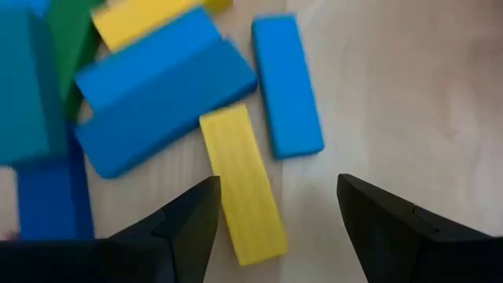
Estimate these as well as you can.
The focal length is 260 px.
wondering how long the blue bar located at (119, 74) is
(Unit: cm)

7.4

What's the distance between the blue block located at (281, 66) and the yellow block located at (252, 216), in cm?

7.6

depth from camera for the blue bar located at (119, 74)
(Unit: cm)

12.7

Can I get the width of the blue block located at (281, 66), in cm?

2.5

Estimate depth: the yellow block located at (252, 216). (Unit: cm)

11.6

